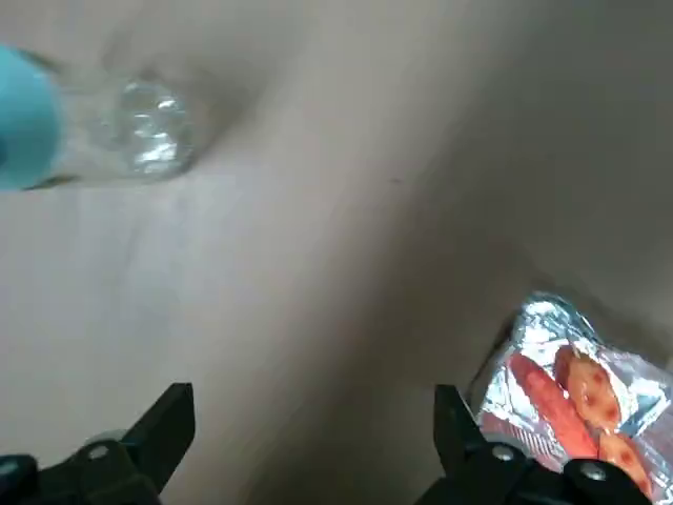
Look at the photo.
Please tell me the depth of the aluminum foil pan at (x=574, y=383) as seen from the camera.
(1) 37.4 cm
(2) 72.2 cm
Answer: (1)
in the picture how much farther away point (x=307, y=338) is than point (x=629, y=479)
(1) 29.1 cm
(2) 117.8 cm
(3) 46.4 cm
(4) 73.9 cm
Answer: (1)
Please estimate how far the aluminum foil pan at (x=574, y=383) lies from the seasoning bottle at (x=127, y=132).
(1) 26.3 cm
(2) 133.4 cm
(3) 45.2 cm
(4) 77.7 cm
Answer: (3)
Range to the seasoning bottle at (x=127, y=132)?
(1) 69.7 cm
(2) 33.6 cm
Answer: (2)
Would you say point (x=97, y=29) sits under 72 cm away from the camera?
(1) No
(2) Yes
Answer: (2)
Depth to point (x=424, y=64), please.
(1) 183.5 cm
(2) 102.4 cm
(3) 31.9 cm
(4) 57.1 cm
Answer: (3)
